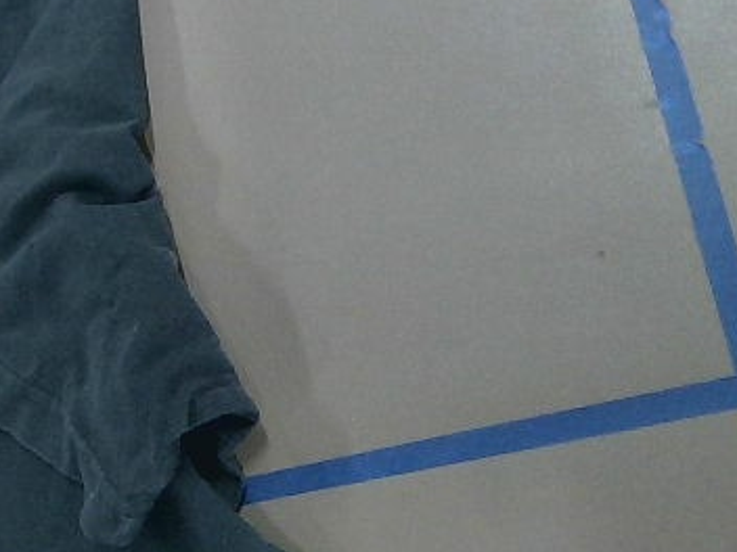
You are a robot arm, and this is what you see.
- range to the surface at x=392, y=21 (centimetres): 36.7
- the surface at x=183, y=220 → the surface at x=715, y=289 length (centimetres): 19.1
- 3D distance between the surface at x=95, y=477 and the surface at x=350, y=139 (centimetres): 15.5
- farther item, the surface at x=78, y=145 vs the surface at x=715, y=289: surface at x=78, y=145
